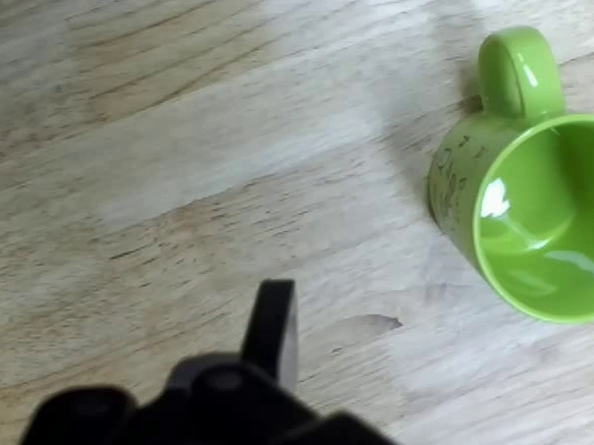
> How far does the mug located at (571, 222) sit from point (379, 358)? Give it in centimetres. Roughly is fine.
12 centimetres or so.
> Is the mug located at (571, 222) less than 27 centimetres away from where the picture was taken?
no
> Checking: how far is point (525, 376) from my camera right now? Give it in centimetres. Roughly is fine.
It's roughly 41 centimetres from the lens.
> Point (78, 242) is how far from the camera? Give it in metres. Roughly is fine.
Approximately 0.39 metres.
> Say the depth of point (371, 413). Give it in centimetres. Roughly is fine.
I'd estimate 41 centimetres.
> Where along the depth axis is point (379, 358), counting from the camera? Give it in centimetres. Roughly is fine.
It's roughly 40 centimetres from the lens.
